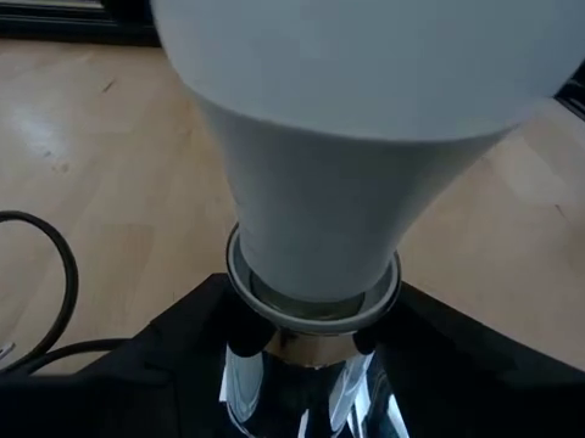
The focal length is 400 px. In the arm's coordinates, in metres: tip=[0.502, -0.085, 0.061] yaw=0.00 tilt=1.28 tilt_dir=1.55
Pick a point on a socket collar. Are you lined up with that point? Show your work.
Socket collar: at (319, 325)
Spot straight below the gripper: (280, 392)
Error right in the image ≈ -0.001 m
Error up in the image ≈ -0.026 m, ignoring height (the point only appears above the landing spot because of the viewpoint)
Image right, in the arm's axes = (cos(yaw), sin(yaw)) = (cos(0.00), sin(0.00)) = (1.000, 0.000)
Image up, in the arm's axes = (-sin(yaw), cos(yaw)) = (0.000, 1.000)
Move = error right * image right + error up * image up = -0.001 * (1.000, 0.000) + (-0.026) * (0.000, 1.000) = (-0.001, -0.026) m
Target = tip + move = (0.502, -0.085) + (-0.001, -0.026) = (0.501, -0.111) m
Distance to move = sqrt((-0.001)^2 + (-0.026)^2) = 0.026 m
Lined up (within 0.02 m)? 0.026 >= 0.02, so no
